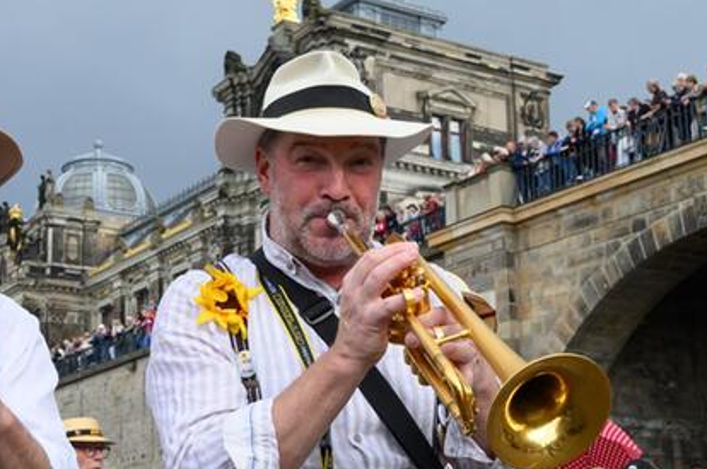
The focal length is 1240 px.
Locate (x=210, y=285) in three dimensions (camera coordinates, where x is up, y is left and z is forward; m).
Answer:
(-0.11, 0.29, 2.60)

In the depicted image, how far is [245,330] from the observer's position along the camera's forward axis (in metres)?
2.59

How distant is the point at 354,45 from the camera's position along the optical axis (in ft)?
110

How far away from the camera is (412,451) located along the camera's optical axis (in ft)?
8.36

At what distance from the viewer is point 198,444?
232cm

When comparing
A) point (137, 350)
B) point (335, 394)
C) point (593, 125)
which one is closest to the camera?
point (335, 394)

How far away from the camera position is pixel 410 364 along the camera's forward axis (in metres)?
2.47

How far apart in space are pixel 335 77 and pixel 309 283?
457 mm

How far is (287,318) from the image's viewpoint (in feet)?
8.71

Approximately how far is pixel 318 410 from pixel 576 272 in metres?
16.1

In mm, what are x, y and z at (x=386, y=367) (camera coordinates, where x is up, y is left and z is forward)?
(-288, -73, 2683)

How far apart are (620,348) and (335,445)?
53.8 feet

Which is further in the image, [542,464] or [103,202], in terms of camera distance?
[103,202]

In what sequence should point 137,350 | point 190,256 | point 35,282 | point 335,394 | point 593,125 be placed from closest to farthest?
point 335,394
point 593,125
point 137,350
point 190,256
point 35,282

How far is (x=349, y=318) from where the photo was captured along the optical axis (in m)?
2.23

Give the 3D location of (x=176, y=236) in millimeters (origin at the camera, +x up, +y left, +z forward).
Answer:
(-84, 5936, 43296)

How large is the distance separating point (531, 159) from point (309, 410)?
17512 millimetres

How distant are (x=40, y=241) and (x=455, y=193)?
40732 millimetres

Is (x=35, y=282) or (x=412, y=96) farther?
(x=35, y=282)

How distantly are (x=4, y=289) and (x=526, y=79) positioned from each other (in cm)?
2857

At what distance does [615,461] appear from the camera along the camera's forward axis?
9.50 metres

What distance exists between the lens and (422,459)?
8.40ft

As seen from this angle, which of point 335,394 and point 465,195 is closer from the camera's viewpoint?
point 335,394
